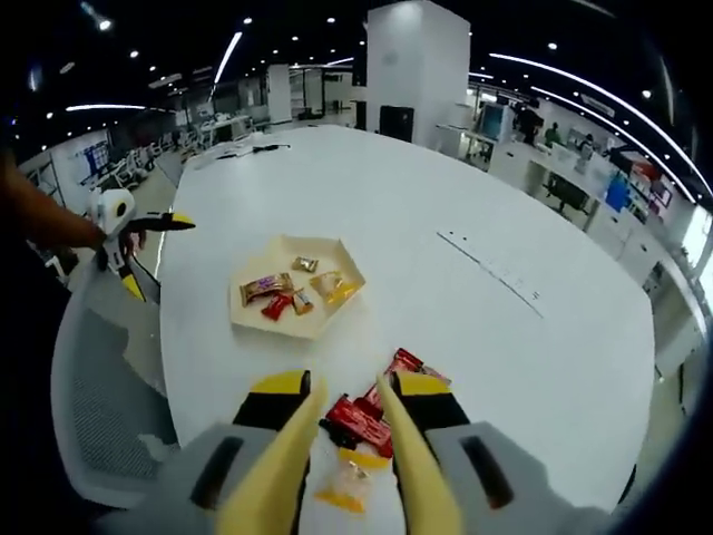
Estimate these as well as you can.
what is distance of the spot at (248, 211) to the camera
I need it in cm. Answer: The spot at (248, 211) sits about 56.5 cm away.
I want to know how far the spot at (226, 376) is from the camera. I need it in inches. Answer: Maybe 9.9 in.
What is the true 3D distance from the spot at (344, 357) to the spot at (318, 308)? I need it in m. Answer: 0.083 m
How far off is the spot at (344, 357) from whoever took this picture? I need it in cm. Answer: About 28.4 cm from the camera.
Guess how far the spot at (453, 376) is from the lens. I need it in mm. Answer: Somewhere near 258 mm.
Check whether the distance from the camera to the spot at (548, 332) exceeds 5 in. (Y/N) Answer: Y.
